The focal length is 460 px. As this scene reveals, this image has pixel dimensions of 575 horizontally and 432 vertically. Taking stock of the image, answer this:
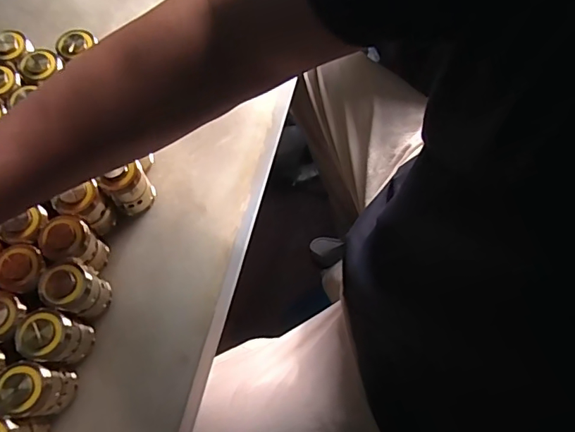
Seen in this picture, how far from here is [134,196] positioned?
16.44 inches

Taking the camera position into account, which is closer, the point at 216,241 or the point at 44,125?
the point at 44,125

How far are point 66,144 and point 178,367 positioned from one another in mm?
210

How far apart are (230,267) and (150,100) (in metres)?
0.185

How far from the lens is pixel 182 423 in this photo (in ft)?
1.293

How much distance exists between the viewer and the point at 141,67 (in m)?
0.302

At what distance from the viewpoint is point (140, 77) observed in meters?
0.305

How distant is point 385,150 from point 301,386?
328 mm

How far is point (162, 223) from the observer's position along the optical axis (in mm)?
455

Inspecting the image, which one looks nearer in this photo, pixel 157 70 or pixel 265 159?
pixel 157 70

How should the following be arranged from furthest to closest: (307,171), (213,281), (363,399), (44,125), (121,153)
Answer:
(307,171)
(363,399)
(213,281)
(121,153)
(44,125)

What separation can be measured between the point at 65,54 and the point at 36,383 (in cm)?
29.9

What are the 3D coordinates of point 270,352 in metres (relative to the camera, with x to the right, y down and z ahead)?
(-0.022, 0.175, 0.595)

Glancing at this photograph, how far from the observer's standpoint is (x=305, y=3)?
28.3 centimetres

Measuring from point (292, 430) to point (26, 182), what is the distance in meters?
0.377

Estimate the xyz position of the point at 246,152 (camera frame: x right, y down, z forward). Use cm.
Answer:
(-4.2, -6.7, 48.5)

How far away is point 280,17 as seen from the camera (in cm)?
29.3

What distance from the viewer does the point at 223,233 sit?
454 mm

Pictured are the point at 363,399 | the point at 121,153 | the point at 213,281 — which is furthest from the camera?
the point at 363,399

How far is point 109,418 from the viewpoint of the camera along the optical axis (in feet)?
1.272

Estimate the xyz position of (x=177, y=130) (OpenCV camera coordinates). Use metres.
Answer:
(-0.083, -0.064, 0.348)

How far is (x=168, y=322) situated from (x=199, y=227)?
0.094 meters

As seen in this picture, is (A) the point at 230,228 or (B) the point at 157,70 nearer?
(B) the point at 157,70
